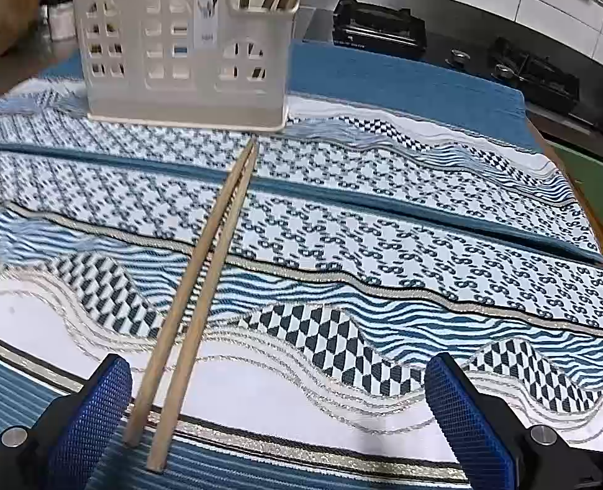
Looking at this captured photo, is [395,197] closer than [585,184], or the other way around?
[395,197]

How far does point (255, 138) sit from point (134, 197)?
115 mm

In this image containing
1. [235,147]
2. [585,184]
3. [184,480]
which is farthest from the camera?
[585,184]

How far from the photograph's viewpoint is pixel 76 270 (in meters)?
0.194

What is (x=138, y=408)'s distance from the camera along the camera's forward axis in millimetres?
145

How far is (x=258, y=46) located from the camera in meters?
0.266

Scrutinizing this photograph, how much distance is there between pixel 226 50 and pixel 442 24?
0.951 meters

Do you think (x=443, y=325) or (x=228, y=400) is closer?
(x=228, y=400)

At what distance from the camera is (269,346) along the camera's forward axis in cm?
18.0

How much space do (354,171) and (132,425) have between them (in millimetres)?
225

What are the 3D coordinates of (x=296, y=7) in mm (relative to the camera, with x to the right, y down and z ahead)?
(-1, -187, 259)

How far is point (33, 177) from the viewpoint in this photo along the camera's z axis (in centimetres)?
24.7

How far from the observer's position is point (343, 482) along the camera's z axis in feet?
0.448

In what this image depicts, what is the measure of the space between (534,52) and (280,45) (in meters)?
1.083

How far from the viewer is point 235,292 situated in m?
0.199

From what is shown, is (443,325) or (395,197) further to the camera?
(395,197)

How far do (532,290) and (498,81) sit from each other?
25.46 inches

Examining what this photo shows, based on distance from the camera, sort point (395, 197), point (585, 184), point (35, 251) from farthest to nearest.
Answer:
point (585, 184), point (395, 197), point (35, 251)

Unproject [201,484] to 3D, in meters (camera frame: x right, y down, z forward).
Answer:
(-0.039, 0.097, 0.129)

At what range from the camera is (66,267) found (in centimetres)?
19.5

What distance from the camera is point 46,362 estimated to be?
152 millimetres

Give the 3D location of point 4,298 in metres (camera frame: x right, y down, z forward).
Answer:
(-0.172, 0.031, 0.171)

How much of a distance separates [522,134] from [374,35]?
0.463 m
